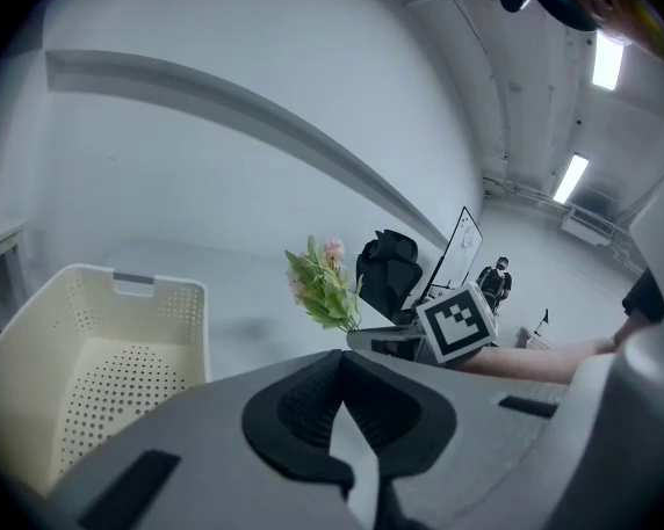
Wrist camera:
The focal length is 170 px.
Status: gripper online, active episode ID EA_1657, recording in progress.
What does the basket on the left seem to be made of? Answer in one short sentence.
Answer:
It seems to be made of plastic.
What's the depth to point (297, 351)? No need to be exact.
Answer:
38 centimeters, roughly.
Tell me the distance between the camera and the flower at (322, 285). No need to be exact.
Answer:
Its depth is about 26 centimeters.
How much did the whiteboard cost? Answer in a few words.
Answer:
Can't tell from the photo.
Give the depth of point (395, 331) relative to the camera. No need to be exact.
Answer:
About 23 centimeters.
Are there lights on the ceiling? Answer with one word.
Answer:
Yes
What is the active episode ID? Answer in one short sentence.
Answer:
The active episode ID is EA_1657.
How far away from the viewer does point (280, 174) sit? No need to be exact.
Answer:
It's 90 centimeters away.
